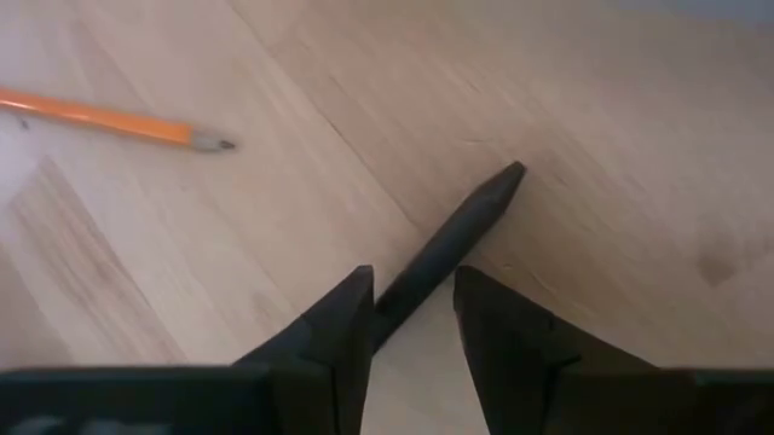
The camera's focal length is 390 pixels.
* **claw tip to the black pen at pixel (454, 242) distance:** 2 cm.
